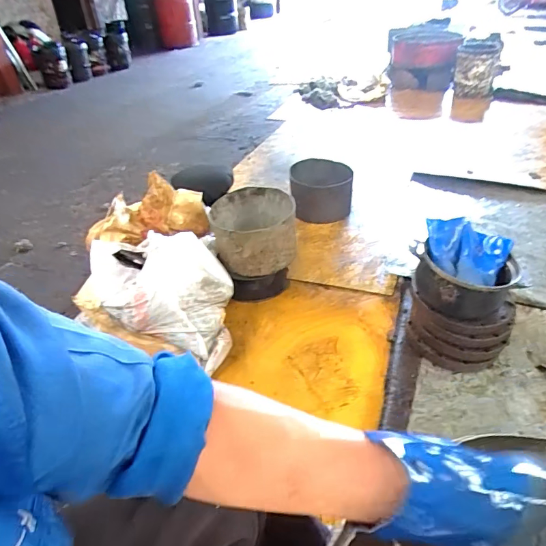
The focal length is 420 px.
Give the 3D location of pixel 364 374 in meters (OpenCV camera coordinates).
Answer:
(0.245, 0.273, 1.119)

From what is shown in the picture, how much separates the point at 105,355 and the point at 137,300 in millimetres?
818

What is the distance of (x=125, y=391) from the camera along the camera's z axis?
31.6 cm

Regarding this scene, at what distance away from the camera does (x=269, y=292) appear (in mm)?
1440

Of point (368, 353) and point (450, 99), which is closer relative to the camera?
point (368, 353)

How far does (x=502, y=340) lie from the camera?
41.14 inches

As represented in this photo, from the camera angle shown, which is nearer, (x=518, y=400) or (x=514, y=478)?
(x=514, y=478)

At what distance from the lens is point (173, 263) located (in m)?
1.187

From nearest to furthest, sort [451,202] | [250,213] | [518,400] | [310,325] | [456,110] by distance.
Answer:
[518,400] → [310,325] → [250,213] → [451,202] → [456,110]

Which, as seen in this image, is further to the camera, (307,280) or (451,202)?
(451,202)

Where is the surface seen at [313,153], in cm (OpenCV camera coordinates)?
(20.7, -61.1, 211.8)

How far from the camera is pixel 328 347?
47.54 inches

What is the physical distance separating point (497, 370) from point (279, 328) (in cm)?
60.3

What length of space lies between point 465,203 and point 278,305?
38.34 inches

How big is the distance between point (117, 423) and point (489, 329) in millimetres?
959

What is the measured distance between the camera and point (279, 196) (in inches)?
53.54

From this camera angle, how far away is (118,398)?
0.305m

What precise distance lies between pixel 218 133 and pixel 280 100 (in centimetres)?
46.8

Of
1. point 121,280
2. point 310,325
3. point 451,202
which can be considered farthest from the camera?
point 451,202

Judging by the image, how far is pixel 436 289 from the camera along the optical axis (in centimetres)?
100.3

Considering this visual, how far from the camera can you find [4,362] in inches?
9.86

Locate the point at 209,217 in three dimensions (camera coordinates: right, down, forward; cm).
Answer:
(-20.5, -18.0, 134.6)

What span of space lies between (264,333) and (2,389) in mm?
1032
